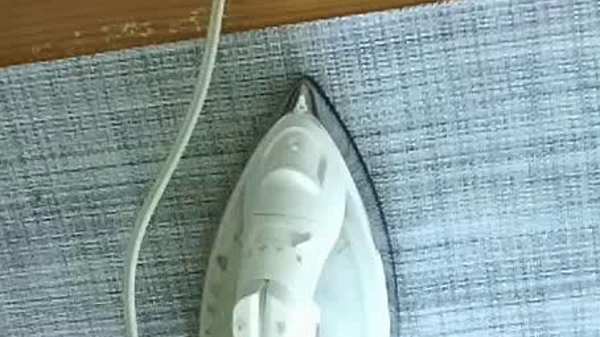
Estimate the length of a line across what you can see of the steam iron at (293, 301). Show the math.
Real span ≈ 10.6 cm
Edges: (202, 297), (392, 306)
Span in the image = sqrt((392 - 202)^2 + (306 - 297)^2) = 190 px
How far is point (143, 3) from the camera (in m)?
0.531
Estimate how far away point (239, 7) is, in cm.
52.7
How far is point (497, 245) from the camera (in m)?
0.553
